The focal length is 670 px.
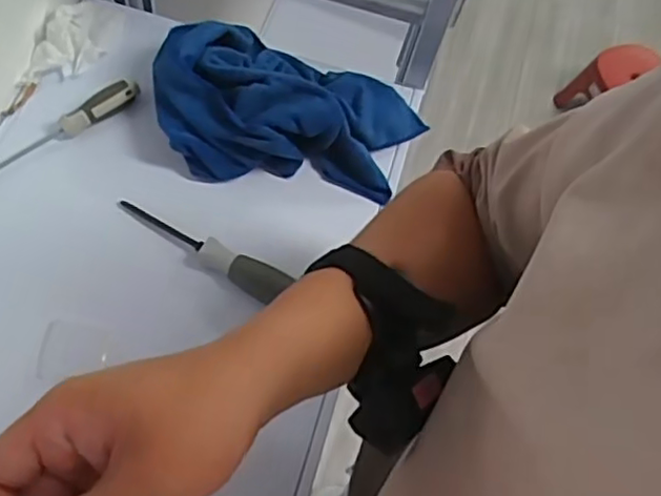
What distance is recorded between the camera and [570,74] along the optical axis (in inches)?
84.44

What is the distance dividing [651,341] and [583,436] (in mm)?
40

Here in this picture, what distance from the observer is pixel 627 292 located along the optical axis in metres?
0.255

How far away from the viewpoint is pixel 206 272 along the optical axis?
61.5 centimetres

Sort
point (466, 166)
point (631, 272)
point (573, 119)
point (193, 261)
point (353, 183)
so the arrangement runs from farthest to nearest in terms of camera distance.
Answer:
point (353, 183) → point (193, 261) → point (466, 166) → point (573, 119) → point (631, 272)

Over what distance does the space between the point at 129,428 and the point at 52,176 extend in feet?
1.438

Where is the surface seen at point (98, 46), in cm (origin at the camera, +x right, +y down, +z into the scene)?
(-26.2, -22.6, 71.8)

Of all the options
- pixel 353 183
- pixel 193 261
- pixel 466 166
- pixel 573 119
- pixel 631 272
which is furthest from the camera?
pixel 353 183

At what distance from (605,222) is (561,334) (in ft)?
0.163

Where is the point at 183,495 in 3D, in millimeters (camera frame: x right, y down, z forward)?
(-60, 99, 276)

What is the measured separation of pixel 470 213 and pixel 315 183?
282mm

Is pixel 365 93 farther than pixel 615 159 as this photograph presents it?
Yes

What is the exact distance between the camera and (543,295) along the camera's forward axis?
0.907ft

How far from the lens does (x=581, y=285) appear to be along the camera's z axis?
26.8 centimetres

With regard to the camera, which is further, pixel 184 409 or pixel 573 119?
pixel 573 119

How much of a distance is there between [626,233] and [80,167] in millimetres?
526

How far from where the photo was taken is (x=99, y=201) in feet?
2.099

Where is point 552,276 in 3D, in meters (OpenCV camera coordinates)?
(0.087, 0.010, 0.278)

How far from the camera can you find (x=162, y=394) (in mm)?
278

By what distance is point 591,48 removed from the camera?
2173mm

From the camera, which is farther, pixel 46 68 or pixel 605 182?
pixel 46 68

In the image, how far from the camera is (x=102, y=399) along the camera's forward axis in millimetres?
274

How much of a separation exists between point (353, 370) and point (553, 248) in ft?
0.450
